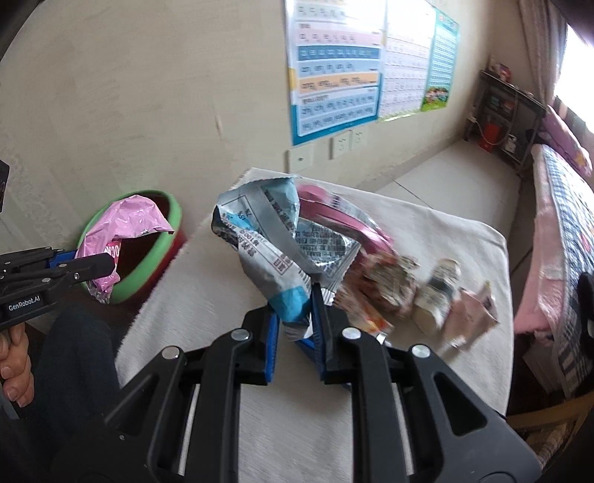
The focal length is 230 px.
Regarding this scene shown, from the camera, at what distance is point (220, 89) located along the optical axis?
15.47 inches

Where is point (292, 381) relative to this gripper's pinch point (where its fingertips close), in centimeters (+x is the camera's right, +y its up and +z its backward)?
(-0.4, -12.2, -8.0)

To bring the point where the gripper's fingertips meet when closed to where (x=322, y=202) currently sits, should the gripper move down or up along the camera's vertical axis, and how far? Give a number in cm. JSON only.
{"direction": "up", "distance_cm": 7.3}

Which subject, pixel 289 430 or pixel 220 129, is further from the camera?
pixel 220 129

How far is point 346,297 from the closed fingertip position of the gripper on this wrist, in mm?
117

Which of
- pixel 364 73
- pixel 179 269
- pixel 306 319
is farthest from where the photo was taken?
pixel 364 73

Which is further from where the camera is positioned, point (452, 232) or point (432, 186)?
point (432, 186)

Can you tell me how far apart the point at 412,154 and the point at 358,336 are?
1.30m

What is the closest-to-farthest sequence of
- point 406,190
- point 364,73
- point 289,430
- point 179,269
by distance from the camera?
point 289,430, point 179,269, point 364,73, point 406,190

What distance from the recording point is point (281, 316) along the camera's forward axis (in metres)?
0.10

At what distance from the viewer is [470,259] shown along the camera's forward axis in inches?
11.48

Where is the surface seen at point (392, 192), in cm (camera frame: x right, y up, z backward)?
(49.0, 20.9, -107.2)

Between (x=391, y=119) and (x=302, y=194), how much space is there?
2.578 ft

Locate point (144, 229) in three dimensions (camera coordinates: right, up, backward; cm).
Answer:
(-14.5, 0.4, -18.6)

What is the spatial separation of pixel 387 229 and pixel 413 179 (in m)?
1.00

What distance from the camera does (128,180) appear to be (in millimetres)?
385

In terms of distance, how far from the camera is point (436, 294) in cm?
22.0

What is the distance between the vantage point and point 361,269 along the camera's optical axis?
248mm

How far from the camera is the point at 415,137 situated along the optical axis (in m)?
1.02

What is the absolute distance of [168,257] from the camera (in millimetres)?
305

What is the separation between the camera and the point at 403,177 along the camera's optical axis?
1.15m

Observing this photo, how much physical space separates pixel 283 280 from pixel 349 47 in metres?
0.68

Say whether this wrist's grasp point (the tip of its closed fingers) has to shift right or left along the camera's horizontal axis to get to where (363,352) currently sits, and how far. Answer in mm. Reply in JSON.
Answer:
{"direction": "right", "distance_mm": 21}

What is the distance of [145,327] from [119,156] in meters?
0.34

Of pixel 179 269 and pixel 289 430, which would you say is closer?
pixel 289 430

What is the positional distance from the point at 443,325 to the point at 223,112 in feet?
1.79

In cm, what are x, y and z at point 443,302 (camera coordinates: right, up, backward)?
(16.7, -7.8, -20.9)
